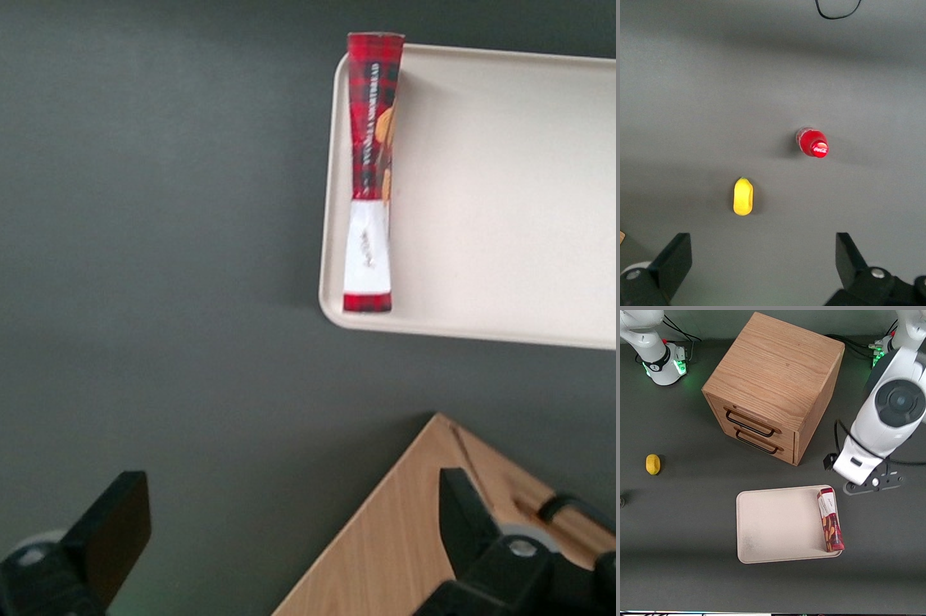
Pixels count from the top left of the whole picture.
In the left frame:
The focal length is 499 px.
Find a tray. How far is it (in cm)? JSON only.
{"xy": [542, 193], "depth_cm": 47.5}
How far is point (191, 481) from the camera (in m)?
0.561
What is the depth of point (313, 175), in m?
0.481
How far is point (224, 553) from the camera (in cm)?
58.1
